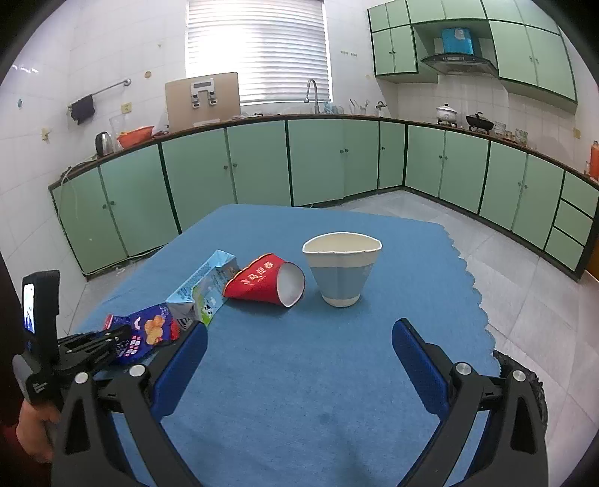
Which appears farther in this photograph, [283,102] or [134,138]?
[283,102]

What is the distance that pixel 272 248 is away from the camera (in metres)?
0.390

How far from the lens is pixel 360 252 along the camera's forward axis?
231 millimetres

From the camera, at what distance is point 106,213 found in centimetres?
109.4

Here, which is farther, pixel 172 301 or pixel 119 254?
pixel 119 254

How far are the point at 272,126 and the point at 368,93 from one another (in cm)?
158.7

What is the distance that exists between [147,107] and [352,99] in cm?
207.4

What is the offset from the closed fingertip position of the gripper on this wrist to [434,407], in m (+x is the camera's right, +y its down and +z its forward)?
(0.049, 0.020, -0.069)

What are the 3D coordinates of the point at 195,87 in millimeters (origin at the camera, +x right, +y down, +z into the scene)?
(-741, -1194, 1182)

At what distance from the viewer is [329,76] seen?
1.861m

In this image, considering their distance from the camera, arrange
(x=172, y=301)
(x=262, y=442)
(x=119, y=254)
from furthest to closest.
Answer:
(x=119, y=254) → (x=172, y=301) → (x=262, y=442)

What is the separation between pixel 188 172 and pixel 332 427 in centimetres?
152.4

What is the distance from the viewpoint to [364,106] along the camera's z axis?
2.174 m

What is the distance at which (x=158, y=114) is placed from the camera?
134.2 centimetres

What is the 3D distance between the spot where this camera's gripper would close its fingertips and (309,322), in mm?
129

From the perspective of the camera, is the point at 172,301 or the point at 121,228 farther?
the point at 121,228

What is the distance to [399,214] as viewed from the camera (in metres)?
1.771

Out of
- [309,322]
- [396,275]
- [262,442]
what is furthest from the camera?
[396,275]

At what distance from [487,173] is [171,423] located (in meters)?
2.263

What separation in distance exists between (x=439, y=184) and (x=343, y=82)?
1.483m

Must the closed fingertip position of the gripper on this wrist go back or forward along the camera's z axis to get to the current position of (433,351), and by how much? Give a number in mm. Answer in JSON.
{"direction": "back", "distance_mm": 54}

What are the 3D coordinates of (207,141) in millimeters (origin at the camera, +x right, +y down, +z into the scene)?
(-592, -730, 1255)

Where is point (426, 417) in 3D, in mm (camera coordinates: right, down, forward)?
(109, 139, 138)

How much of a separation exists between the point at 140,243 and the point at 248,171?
3.005 feet

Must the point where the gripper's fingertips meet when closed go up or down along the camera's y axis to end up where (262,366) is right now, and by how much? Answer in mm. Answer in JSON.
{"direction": "down", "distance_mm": 72}

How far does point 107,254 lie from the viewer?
1.203 m

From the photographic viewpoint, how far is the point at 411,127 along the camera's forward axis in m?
1.897
